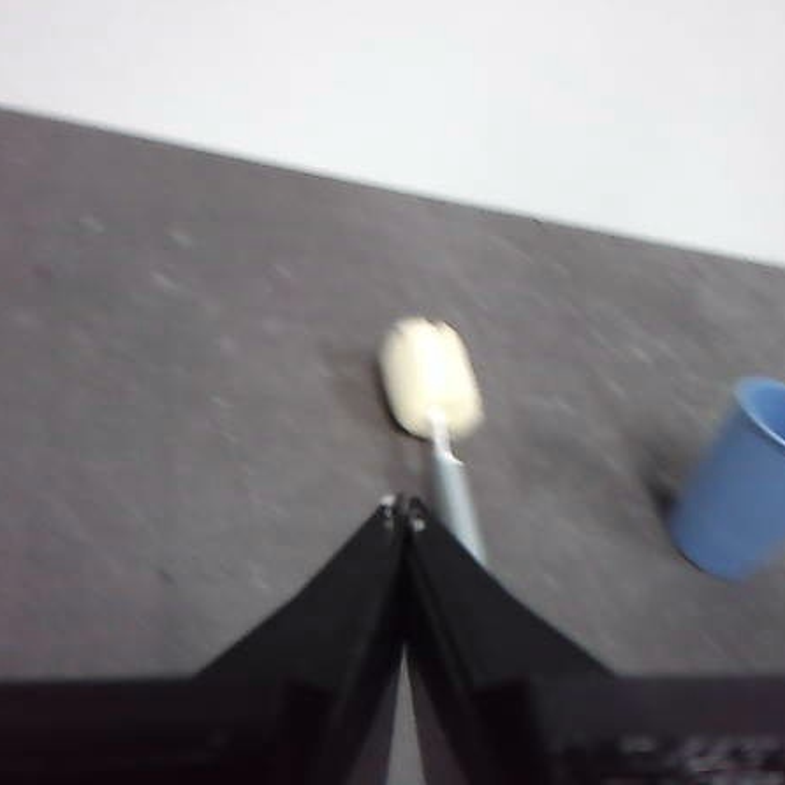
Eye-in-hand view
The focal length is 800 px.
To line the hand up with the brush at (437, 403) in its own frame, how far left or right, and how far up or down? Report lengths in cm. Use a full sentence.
Aligning the claw with the brush at (437, 403) in the gripper frame takes 2.1 centimeters to the right and 12.0 centimeters down.

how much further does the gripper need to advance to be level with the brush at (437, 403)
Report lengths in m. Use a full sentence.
Projected onto the approach axis, the distance from the fingertips to the brush at (437, 403) comes to 0.329 meters.

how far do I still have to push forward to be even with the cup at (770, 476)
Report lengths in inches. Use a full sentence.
The along-axis distance from the fingertips to the cup at (770, 476) works out to 10.9 inches.

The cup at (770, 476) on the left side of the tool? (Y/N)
N

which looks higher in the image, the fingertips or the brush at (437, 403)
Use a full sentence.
The brush at (437, 403) is higher in the image.

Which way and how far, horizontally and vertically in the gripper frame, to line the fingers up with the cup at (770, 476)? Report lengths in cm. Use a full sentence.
The sideways and vertical offset from the gripper's axis to the cup at (770, 476) is 20.2 centimeters to the right and 14.1 centimeters down.

